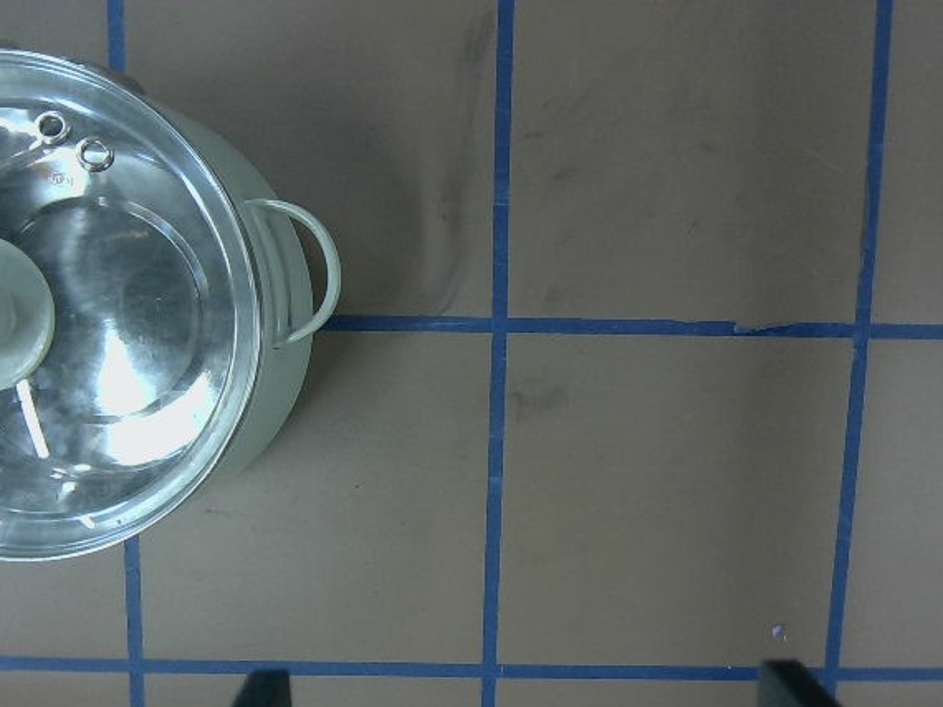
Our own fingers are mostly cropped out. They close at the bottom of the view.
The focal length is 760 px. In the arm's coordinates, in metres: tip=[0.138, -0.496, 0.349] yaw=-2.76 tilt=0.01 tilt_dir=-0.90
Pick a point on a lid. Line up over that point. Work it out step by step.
Lid: at (93, 315)
Spot straight below the gripper: (484, 442)
Gap right in the image ≈ -0.217 m
Gap up in the image ≈ 0.086 m
Image right, in the arm's axes = (cos(yaw), sin(yaw)) = (cos(-2.76), sin(-2.76)) = (-0.928, -0.372)
Image up, in the arm's axes = (-sin(yaw), cos(yaw)) = (0.372, -0.928)
Move = gap right · image right + gap up · image up = -0.217 · (-0.928, -0.372) + 0.086 · (0.372, -0.928) = (0.233, 0.001) m
Goal = tip + move = (0.138, -0.496) + (0.233, 0.001) = (0.371, -0.495) m
Distance to move = √(0.233² + 0.001²) = 0.233 m
Lined up before the move (within 0.02 m)? 0.233 ≥ 0.02, so no
